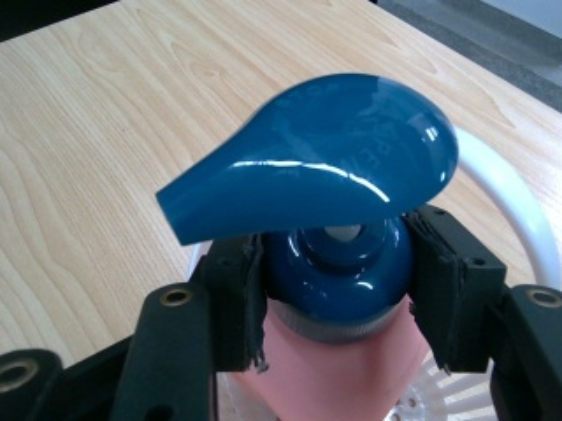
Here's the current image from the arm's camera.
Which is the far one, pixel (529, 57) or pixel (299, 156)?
pixel (529, 57)
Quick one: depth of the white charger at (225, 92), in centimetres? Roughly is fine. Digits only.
can't see any white charger
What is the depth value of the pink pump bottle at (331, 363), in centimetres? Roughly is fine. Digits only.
9
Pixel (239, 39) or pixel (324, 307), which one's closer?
pixel (324, 307)
